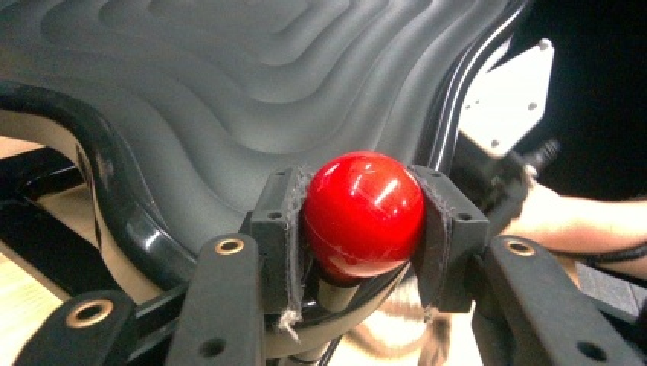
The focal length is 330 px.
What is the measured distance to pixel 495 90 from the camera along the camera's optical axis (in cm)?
19.4

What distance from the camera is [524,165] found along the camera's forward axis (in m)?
0.188

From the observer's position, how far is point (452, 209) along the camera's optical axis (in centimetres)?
7.9

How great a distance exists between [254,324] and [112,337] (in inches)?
0.85

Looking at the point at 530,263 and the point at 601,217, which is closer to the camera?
the point at 530,263

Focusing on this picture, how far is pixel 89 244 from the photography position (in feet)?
0.700

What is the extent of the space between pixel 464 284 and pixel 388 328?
172mm

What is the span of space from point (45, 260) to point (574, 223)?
40.1cm

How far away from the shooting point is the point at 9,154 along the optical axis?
26.7 cm

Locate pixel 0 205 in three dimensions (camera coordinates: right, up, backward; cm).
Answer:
(-21.7, -1.5, -22.2)

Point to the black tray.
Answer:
(252,84)

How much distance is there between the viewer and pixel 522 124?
17.6cm

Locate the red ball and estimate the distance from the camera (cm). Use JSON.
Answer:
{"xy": [363, 212], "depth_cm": 7.9}

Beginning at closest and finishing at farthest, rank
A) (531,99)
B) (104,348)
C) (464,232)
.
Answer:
(104,348)
(464,232)
(531,99)

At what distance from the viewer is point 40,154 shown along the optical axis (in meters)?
0.260

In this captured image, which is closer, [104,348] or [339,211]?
[104,348]

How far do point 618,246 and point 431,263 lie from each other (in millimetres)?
328

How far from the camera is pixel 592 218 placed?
0.293 metres

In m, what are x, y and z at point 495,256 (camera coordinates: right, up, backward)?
(0.035, -0.015, -0.067)
